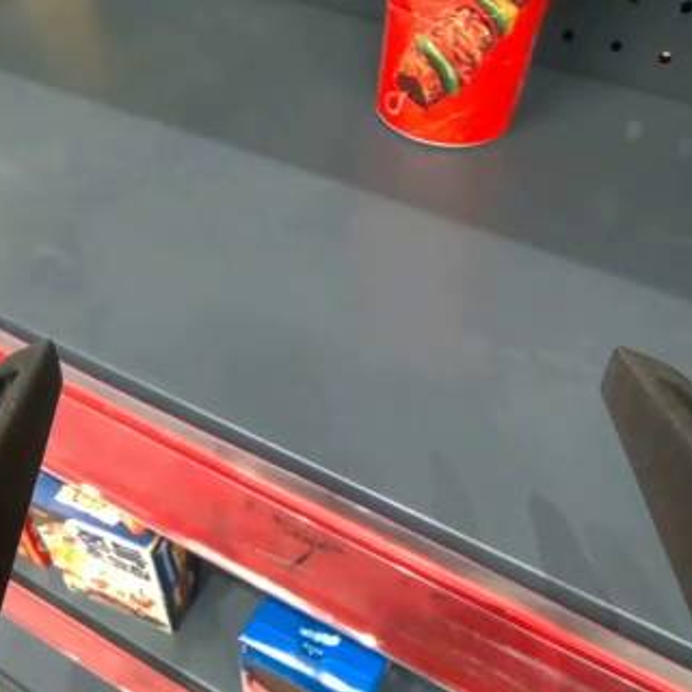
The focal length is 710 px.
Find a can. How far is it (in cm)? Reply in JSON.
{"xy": [459, 42], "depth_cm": 32.0}
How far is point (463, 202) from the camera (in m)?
0.339
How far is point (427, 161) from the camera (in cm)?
35.7
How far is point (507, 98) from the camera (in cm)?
35.4
